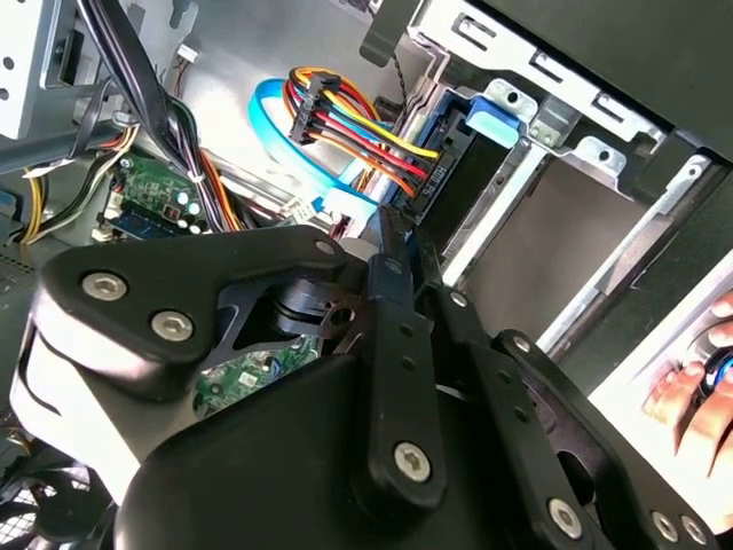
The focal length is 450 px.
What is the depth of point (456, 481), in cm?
7.3
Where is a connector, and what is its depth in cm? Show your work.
Location: (324, 83)
Opposite edges: (300, 144), (329, 73)
Span in the image = √((329 - 300)² + (144 - 73)²) = 77 px
Physical span ≈ 2.6 cm
Depth = focal length × physical span / span in the image = 450 × 2.6 / 77 = 15.2 cm
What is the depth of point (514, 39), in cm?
12.4
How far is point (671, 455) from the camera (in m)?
0.357
